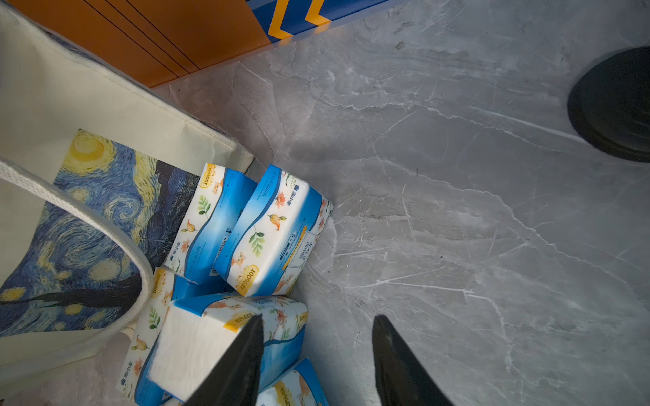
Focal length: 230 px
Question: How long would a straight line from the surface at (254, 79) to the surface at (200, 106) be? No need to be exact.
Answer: roughly 138mm

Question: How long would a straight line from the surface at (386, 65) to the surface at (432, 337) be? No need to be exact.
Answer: roughly 348mm

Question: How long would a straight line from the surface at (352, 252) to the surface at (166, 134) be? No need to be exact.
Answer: roughly 272mm

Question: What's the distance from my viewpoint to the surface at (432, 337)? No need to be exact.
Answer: 244mm.

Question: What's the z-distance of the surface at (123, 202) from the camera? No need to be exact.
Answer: The surface at (123, 202) sits about 276mm away.

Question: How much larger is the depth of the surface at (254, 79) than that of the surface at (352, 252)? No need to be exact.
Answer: The surface at (254, 79) is farther by 155mm.

